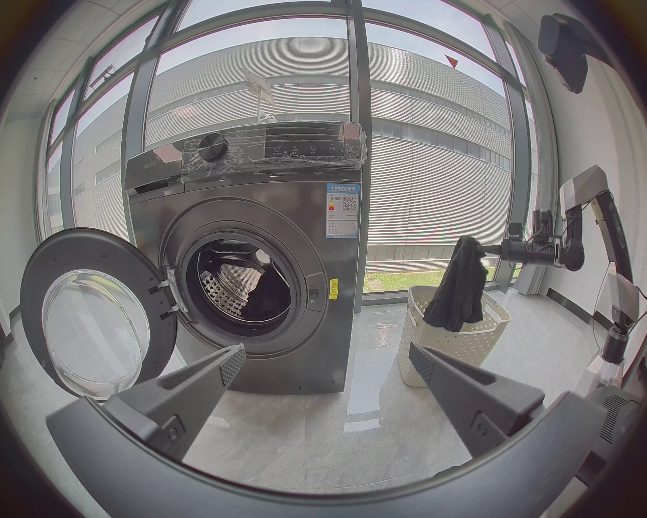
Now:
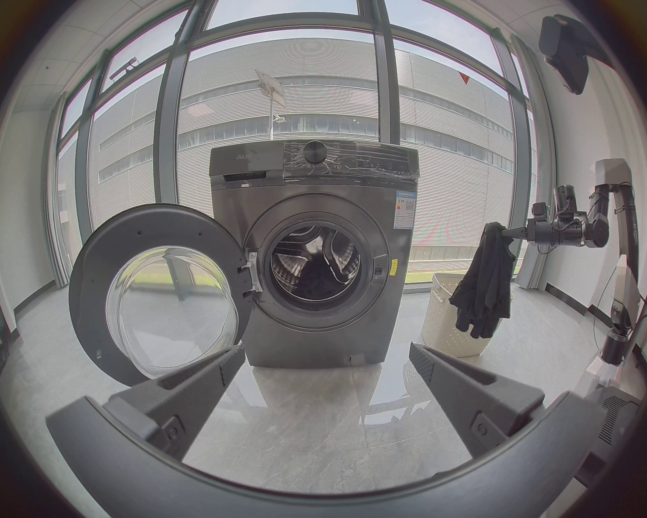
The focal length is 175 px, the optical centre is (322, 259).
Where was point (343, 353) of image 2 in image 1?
[292, 381]
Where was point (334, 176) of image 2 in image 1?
[239, 173]
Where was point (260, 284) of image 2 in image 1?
[185, 304]
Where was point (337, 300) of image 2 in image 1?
[274, 324]
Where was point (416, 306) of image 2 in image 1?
[396, 317]
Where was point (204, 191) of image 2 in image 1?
hidden
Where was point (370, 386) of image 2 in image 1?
[322, 419]
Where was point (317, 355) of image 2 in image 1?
[262, 380]
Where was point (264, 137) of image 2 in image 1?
hidden
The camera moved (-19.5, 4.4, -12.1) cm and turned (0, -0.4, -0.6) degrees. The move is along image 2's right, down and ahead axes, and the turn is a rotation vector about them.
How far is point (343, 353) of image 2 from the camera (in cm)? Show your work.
In image 1: (292, 381)
Lens distortion: too large to triangulate
Estimated depth ≈ 64.6 cm
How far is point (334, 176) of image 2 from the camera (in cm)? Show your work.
In image 1: (239, 173)
Lens distortion: too large to triangulate
Estimated depth ≈ 42.5 cm
